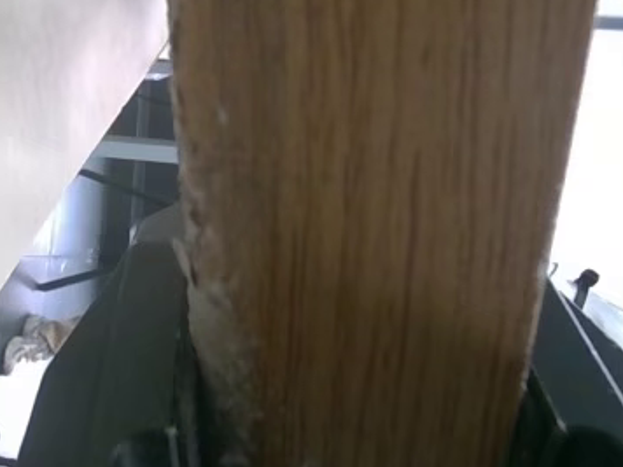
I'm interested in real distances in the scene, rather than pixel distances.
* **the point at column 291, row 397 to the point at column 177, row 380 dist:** 10 millimeters.
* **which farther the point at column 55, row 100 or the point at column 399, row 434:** The point at column 55, row 100.
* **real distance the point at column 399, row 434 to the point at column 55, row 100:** 215 millimeters.
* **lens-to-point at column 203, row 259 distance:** 61 millimeters.
